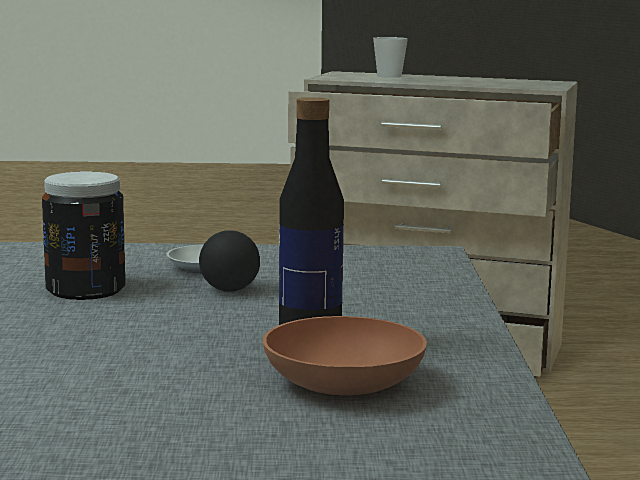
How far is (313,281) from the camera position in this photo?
3.623 ft

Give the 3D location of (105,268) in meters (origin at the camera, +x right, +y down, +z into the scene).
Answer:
(-0.227, 0.030, 1.272)

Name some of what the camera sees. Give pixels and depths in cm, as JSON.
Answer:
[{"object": "bowl", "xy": [344, 349], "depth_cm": 108.5}, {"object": "jar", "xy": [83, 235], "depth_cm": 125.4}]

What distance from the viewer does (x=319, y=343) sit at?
3.560ft

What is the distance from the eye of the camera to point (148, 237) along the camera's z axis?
4237 mm

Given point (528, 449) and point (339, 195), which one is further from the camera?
point (339, 195)

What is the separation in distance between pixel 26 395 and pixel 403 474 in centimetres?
33.7

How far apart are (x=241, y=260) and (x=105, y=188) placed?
0.530ft

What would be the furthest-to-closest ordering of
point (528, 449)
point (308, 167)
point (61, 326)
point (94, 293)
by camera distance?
point (94, 293)
point (61, 326)
point (308, 167)
point (528, 449)

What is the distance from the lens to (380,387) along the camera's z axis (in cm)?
98.7

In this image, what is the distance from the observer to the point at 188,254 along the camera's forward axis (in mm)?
1433

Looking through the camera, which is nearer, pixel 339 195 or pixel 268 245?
pixel 339 195

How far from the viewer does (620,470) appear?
7.725 ft

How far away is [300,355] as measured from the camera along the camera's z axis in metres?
1.07

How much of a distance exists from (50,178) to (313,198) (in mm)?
338

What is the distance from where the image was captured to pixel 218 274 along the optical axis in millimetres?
1282

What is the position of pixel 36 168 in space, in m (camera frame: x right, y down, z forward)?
(-1.311, -0.331, 5.561)

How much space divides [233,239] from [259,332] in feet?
0.49
